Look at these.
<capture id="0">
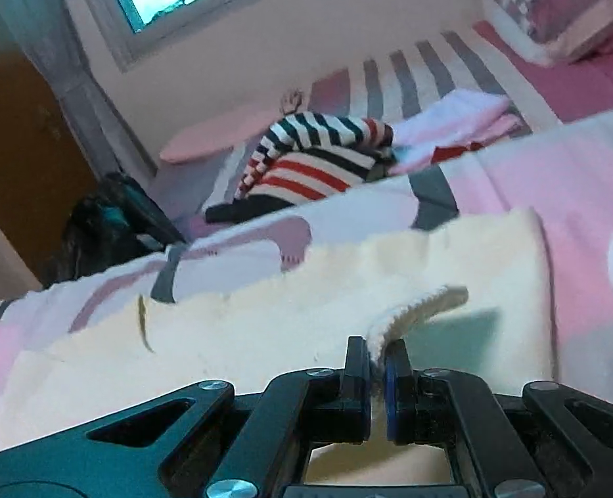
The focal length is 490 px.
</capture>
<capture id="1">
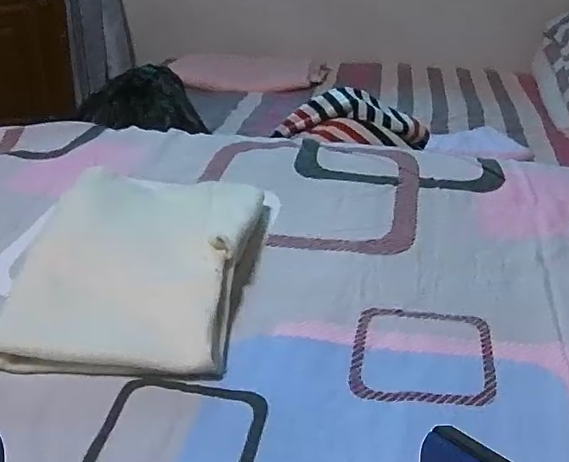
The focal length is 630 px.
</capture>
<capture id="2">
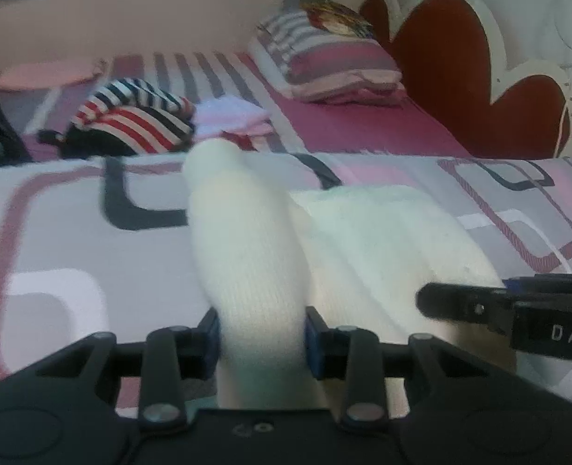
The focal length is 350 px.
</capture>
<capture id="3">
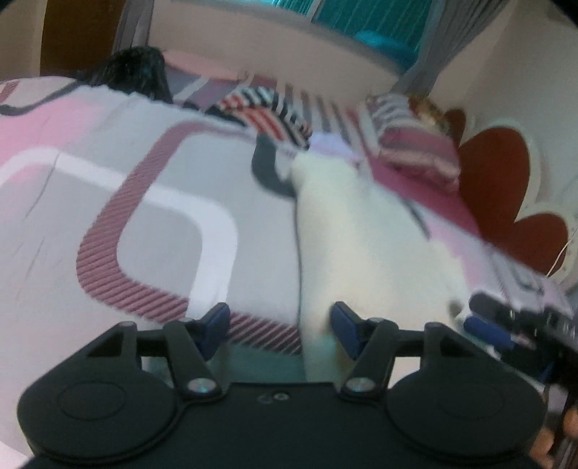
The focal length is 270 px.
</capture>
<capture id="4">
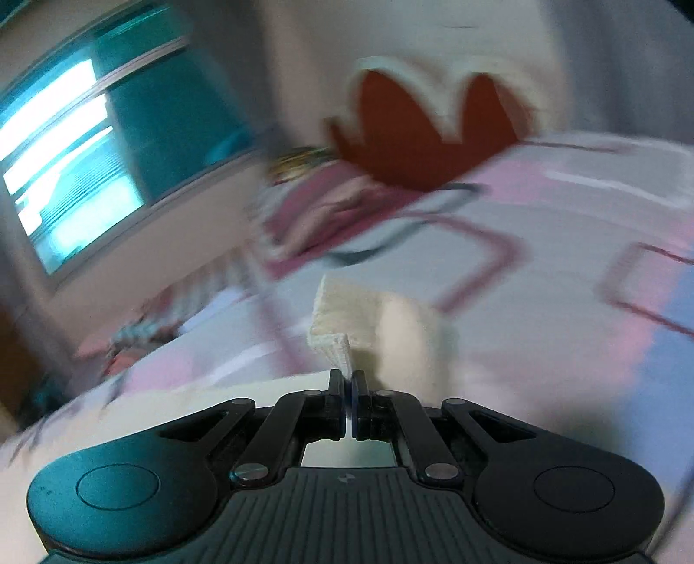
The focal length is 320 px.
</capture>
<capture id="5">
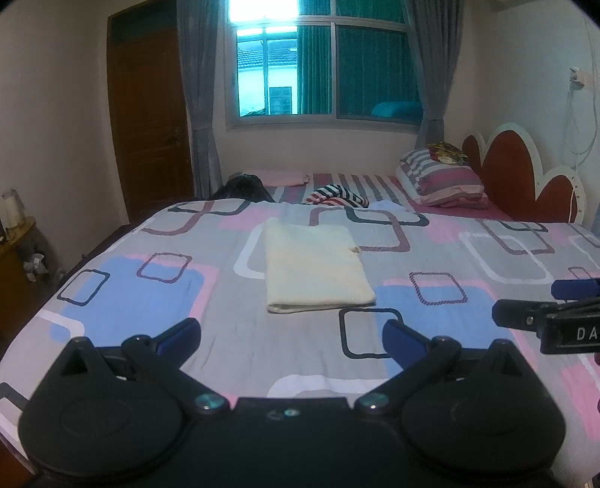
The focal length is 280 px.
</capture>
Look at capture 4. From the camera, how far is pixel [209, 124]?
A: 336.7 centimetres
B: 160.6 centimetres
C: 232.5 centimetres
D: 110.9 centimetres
B: 160.6 centimetres
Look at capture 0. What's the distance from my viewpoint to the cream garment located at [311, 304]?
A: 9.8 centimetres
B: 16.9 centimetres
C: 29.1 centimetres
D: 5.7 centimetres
C: 29.1 centimetres
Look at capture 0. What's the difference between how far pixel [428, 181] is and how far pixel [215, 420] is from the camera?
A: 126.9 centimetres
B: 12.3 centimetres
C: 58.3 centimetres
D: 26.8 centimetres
D: 26.8 centimetres
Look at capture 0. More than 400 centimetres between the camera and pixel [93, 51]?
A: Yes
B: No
B: No
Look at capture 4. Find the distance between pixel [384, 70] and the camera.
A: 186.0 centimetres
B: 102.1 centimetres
B: 102.1 centimetres
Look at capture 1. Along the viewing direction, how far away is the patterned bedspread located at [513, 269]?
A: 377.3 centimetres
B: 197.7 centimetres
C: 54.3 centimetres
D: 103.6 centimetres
C: 54.3 centimetres
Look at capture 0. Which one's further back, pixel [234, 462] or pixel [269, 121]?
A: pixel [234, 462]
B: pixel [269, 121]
B: pixel [269, 121]
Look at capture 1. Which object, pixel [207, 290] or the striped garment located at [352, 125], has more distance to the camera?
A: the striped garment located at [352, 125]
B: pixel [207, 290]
A: the striped garment located at [352, 125]
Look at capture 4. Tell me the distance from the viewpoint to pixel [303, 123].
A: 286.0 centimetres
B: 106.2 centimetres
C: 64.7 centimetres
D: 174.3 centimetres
D: 174.3 centimetres
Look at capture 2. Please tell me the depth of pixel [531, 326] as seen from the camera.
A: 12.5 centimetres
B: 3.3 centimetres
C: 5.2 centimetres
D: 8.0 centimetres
A: 12.5 centimetres
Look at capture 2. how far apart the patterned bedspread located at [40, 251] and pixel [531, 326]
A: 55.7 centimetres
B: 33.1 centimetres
B: 33.1 centimetres
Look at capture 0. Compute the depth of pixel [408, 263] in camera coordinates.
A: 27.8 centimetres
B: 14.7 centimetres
A: 27.8 centimetres
